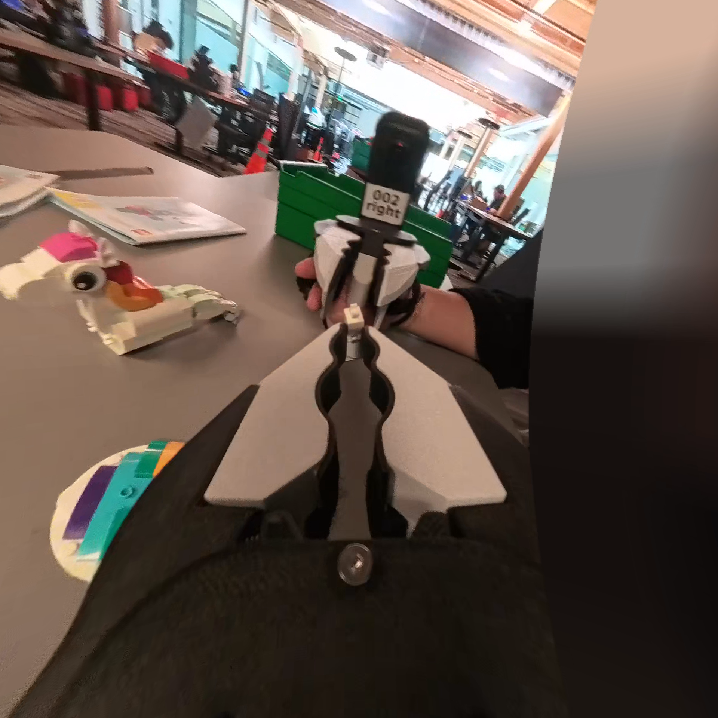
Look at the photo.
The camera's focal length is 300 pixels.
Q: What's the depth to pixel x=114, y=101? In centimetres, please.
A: About 439.1 cm.
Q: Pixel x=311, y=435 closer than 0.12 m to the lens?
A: yes
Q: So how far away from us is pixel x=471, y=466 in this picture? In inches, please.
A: About 2.8 in from the camera.
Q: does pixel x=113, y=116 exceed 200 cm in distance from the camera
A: yes
